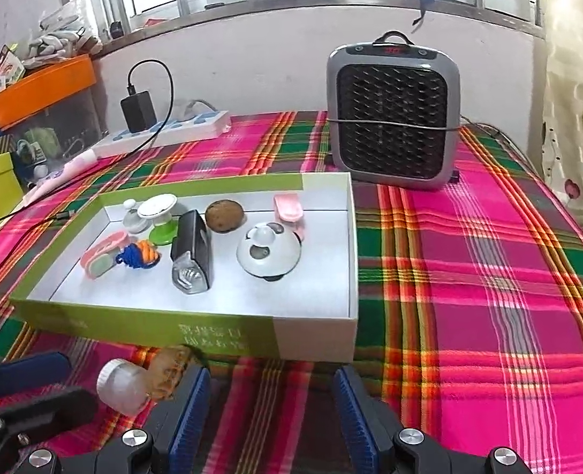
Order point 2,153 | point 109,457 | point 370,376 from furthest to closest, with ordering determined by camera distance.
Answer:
point 2,153 → point 370,376 → point 109,457

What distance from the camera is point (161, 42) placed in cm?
55.3

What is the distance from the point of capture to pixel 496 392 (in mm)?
132

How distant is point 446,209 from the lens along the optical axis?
26.5 cm

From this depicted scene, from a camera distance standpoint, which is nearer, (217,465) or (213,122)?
(217,465)

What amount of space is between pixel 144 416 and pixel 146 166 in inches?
14.18

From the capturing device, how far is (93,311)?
15.9cm

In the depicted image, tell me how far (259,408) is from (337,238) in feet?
0.449

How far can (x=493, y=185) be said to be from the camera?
0.306 metres

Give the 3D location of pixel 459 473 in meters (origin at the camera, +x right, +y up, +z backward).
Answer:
(0.044, -0.056, -0.059)

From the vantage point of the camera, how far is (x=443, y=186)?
0.924 ft

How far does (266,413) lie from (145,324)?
0.079 meters

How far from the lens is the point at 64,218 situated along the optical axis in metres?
0.332

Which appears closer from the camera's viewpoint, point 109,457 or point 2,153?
point 109,457

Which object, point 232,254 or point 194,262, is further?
point 232,254

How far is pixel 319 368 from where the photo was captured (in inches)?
6.14

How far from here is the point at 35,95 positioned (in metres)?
0.436

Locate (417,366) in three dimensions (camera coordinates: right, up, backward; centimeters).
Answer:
(6.6, -6.4, -15.2)

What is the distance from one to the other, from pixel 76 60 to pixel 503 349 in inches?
30.49

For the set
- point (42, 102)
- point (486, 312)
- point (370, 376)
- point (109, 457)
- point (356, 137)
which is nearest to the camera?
point (109, 457)

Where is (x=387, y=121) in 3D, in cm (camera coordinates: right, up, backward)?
(8.1, 10.0, -26.0)

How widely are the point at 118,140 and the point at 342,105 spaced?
41.2 centimetres

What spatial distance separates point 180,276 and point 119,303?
5.6cm
